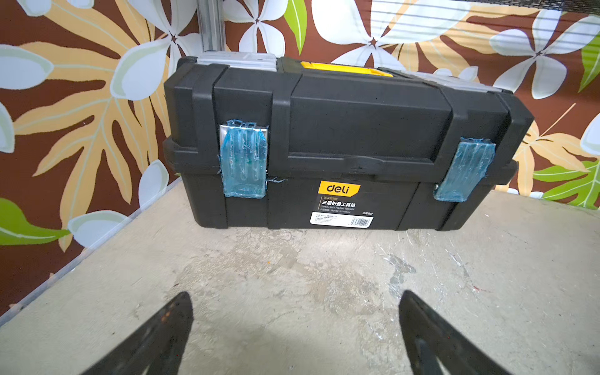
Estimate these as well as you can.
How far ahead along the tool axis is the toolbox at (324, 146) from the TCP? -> 15.2cm along the approach axis.
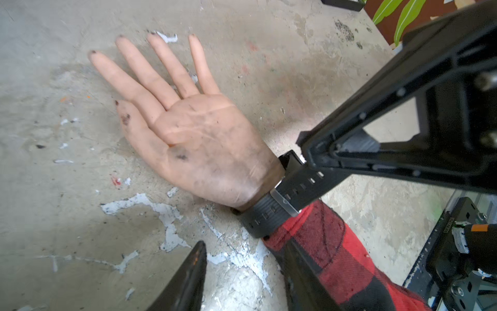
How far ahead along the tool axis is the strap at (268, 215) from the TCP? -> 3.0cm along the approach axis.
